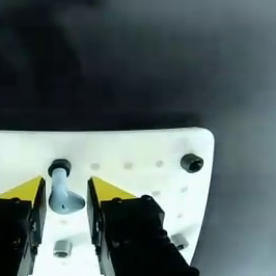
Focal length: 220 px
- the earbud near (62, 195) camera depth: 9.1 cm
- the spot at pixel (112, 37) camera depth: 12.8 cm
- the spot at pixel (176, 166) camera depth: 14.1 cm
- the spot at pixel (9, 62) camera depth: 11.6 cm
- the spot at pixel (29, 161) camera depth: 12.1 cm
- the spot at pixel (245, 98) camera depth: 15.5 cm
